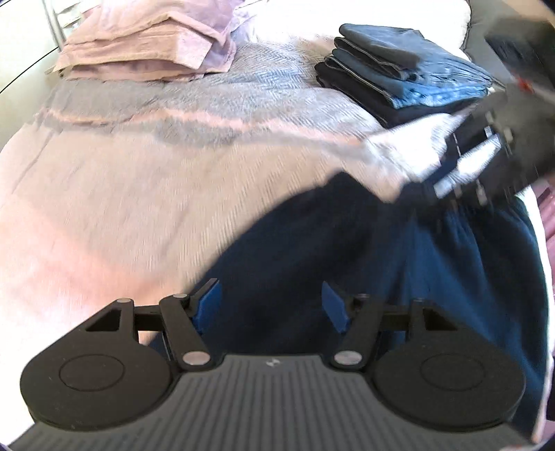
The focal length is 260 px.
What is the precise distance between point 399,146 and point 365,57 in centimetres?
15.9

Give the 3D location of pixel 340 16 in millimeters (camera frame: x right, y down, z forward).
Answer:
(165, -531, 469)

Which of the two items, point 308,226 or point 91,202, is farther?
point 91,202

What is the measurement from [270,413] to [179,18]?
0.543m

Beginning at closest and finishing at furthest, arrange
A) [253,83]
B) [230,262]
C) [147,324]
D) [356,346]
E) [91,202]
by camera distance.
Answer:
1. [356,346]
2. [147,324]
3. [230,262]
4. [91,202]
5. [253,83]

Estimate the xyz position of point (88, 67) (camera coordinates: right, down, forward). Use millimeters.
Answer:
(-486, -415, 431)

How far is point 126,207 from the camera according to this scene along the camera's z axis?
0.933ft

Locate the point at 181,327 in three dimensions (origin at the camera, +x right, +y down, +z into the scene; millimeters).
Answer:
(-31, 34, 77)

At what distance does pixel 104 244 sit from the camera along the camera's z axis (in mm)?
260

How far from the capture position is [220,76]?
0.393 meters

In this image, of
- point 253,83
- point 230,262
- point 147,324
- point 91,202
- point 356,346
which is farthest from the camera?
point 253,83

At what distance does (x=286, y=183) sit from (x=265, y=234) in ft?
0.248

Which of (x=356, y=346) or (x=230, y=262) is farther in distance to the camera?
(x=230, y=262)

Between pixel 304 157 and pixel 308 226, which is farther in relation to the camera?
pixel 304 157

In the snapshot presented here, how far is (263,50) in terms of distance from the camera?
1.354ft

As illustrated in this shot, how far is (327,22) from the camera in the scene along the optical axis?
0.450m

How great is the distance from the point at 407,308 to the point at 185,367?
0.086 m

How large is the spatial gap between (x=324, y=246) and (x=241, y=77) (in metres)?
0.346

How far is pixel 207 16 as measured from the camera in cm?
34.2

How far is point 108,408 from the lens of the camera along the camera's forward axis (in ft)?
0.115

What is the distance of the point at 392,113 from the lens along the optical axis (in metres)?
0.320

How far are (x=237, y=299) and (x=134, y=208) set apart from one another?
0.186 metres

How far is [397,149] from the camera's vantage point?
29.4cm
